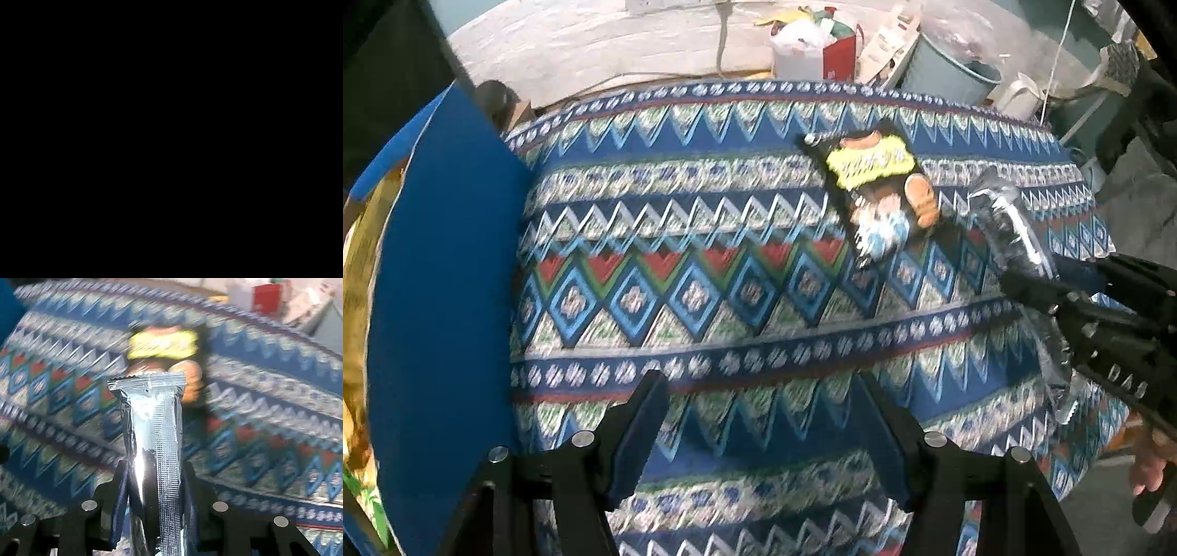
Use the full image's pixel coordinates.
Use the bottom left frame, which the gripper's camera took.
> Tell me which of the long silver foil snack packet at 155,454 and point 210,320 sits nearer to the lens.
The long silver foil snack packet at 155,454.
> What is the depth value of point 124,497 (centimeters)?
Around 9.3 cm.
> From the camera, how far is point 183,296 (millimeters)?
Around 226 mm.
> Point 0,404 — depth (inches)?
Around 7.4 in.
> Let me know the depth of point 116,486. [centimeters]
Around 9.2 cm.
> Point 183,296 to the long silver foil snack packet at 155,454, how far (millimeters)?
Around 210 mm.
